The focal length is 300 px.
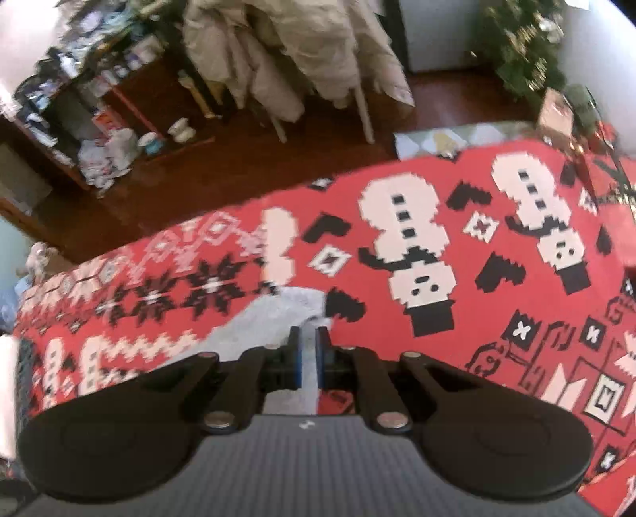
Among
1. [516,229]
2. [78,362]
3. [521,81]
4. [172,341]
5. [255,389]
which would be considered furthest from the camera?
[521,81]

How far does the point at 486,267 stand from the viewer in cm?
19.0

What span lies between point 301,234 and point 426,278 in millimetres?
113

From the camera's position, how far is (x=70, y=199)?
1853 mm

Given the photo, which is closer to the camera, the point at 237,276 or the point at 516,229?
the point at 516,229

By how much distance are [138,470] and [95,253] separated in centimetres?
167.2

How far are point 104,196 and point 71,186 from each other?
830 millimetres

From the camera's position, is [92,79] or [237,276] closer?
[237,276]

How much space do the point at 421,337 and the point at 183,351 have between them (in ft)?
0.659

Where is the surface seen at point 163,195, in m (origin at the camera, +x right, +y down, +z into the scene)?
(-0.689, -0.323, 1.284)

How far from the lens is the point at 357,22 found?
1.886 ft

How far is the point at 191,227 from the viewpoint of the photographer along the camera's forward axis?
314 millimetres

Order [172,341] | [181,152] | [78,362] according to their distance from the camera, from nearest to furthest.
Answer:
[172,341] → [78,362] → [181,152]

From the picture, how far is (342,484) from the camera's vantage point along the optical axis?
0.037 meters

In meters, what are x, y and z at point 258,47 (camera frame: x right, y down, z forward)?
(-0.141, -0.635, 0.698)

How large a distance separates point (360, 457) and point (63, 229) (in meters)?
2.422

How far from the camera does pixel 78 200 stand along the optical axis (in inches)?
68.43

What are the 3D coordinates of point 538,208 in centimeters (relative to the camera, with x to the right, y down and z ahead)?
(19.9, -4.6, 19.1)

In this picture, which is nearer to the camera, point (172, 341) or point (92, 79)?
point (172, 341)

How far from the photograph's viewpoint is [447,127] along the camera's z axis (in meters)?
0.896

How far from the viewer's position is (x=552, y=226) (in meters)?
0.180

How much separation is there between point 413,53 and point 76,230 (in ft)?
7.164

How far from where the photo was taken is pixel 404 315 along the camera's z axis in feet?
0.649
